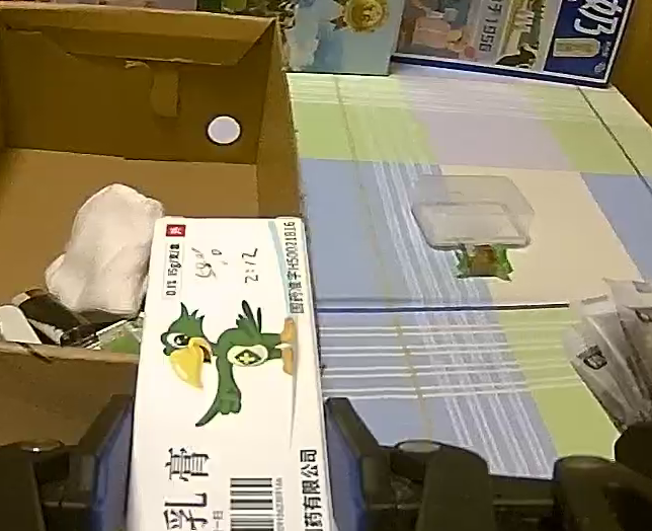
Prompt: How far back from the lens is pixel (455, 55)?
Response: 80.6 centimetres.

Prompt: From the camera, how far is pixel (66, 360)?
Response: 25.9 centimetres.

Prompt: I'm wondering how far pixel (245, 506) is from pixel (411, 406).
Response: 32.5 centimetres.

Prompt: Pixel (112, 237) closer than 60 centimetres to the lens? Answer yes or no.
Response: Yes.

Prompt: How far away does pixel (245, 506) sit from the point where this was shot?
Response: 13.1 centimetres.

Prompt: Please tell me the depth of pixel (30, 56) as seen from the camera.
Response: 51.7 centimetres.

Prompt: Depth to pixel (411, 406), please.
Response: 44.7 centimetres.

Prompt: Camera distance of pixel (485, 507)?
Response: 8.7 centimetres.

